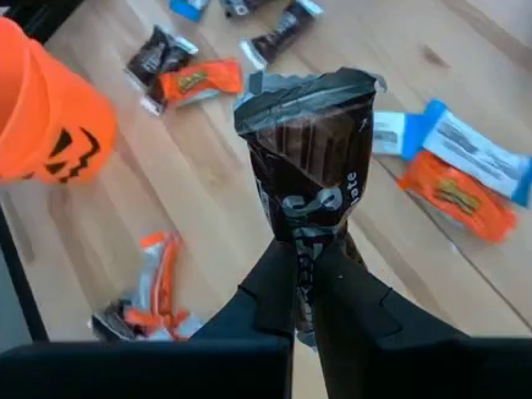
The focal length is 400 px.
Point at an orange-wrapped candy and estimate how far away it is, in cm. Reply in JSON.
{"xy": [460, 196], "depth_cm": 26.5}
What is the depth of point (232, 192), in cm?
35.3
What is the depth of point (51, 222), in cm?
43.7
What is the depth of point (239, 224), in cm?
34.5
